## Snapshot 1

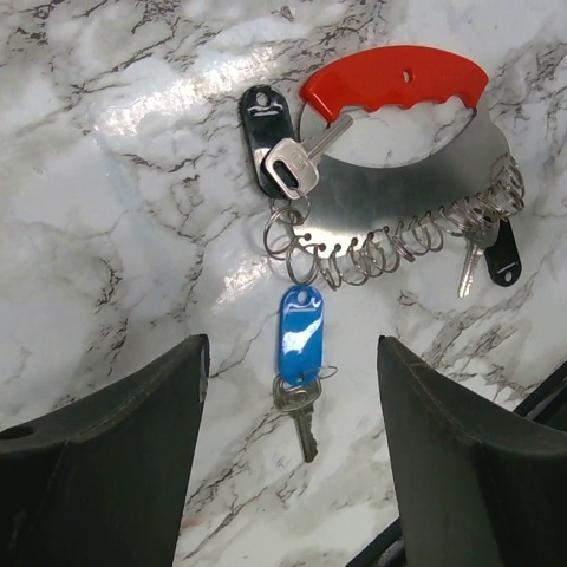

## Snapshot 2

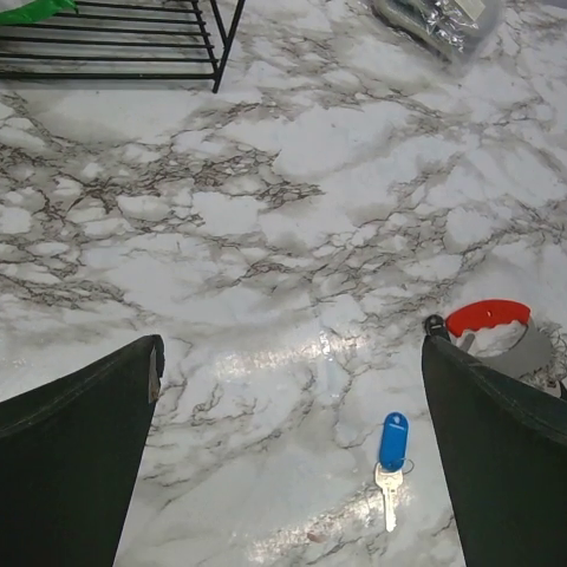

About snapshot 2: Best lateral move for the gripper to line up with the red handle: right.
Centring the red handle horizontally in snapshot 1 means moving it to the left.
